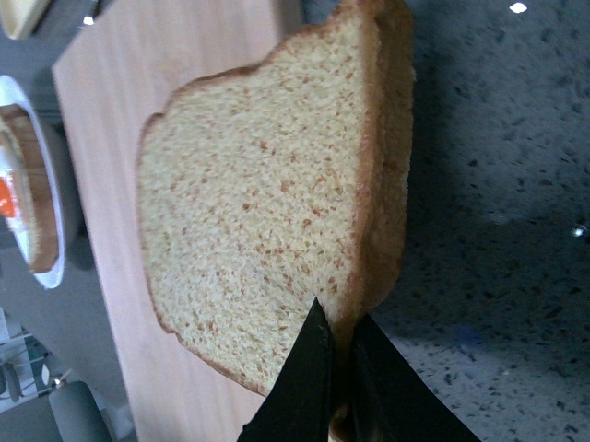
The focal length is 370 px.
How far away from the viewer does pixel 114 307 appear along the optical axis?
0.281 m

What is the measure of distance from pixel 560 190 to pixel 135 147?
0.200 m

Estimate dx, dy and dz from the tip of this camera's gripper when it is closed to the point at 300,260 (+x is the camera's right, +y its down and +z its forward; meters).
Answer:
(-0.007, -0.013, 0.002)

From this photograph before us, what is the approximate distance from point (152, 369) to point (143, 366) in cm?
1.5

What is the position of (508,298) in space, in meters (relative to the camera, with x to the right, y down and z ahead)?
(0.061, 0.021, 0.105)

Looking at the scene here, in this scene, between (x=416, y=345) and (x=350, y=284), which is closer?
(x=350, y=284)

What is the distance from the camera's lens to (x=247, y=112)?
12.1 centimetres

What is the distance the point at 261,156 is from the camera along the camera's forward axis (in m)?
0.115

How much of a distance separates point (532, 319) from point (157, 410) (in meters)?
0.255

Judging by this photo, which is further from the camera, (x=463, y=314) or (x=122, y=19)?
(x=122, y=19)

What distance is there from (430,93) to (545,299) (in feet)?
0.215

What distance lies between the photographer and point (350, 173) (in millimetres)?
88

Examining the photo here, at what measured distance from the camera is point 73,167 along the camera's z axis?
11.84 inches

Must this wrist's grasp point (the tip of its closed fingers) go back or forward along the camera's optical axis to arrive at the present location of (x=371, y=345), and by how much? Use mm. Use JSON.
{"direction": "back", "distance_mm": 22}

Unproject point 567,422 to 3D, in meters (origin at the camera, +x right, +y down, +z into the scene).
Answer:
(0.076, 0.055, 0.101)

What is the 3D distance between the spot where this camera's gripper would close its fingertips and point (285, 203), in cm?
3.2

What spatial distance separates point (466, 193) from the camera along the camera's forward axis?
0.350 feet

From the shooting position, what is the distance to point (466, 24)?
0.097 m

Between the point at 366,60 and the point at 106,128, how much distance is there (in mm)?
200

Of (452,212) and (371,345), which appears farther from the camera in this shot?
(452,212)

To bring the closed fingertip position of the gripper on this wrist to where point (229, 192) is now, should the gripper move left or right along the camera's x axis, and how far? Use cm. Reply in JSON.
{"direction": "left", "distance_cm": 3.1}

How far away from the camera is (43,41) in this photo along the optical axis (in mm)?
316

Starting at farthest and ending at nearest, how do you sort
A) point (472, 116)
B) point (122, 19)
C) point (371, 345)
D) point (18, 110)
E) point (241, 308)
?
1. point (18, 110)
2. point (122, 19)
3. point (241, 308)
4. point (472, 116)
5. point (371, 345)

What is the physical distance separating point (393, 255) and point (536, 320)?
49 mm

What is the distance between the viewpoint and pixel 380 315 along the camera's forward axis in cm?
13.5

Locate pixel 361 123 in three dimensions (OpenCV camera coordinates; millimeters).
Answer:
(15, -24, 85)

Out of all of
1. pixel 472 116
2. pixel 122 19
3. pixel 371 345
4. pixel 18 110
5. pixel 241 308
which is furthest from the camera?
pixel 18 110
